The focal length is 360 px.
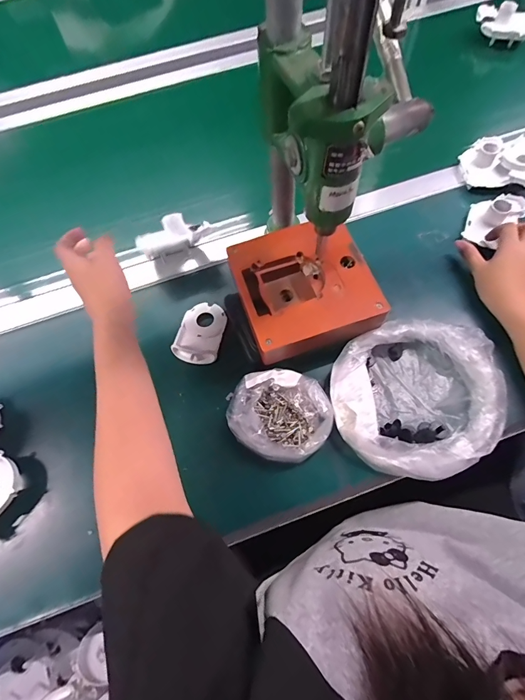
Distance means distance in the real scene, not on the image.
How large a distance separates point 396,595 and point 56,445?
1.324 ft

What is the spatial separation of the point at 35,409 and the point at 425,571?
45.7 centimetres

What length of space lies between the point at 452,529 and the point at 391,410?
0.439 feet

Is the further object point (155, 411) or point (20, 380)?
point (20, 380)

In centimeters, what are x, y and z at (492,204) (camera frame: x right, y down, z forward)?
(31.6, -20.0, 49.7)

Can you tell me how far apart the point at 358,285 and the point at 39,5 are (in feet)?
3.974

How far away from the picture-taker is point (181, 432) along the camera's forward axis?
0.430 meters

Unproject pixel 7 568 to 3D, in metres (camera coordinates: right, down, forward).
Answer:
(-0.270, 0.231, 0.383)

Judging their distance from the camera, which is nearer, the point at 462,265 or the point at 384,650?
the point at 384,650

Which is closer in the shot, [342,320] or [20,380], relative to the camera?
[342,320]

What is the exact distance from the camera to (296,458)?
1.282 feet

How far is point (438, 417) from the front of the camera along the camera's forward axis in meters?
0.414

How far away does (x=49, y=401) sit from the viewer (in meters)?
0.465

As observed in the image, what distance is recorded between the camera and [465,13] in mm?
683

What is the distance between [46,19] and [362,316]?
48.79 inches

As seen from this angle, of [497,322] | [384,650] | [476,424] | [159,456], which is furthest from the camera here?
[497,322]

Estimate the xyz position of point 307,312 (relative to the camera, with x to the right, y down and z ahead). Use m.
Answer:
(0.051, -0.042, 0.409)

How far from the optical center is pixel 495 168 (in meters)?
0.539

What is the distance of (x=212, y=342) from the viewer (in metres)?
0.467

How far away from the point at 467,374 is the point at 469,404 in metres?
0.038

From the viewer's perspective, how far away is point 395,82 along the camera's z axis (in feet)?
0.988

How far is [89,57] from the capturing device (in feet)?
3.500

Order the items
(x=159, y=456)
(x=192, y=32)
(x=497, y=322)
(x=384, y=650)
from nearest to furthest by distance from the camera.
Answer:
(x=384, y=650)
(x=159, y=456)
(x=497, y=322)
(x=192, y=32)
